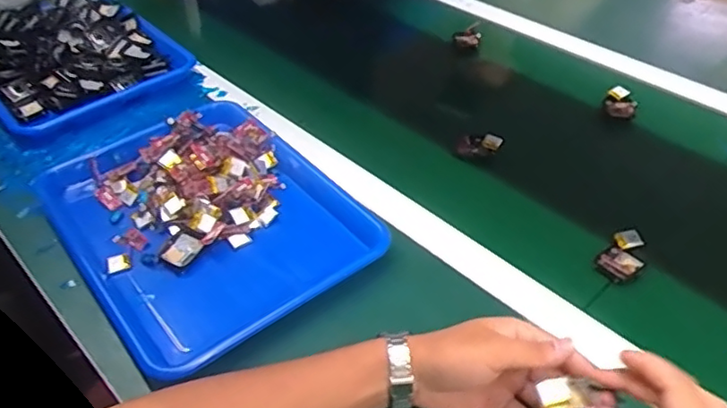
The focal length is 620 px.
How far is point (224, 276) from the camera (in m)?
0.604
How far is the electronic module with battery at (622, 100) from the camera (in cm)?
79.3
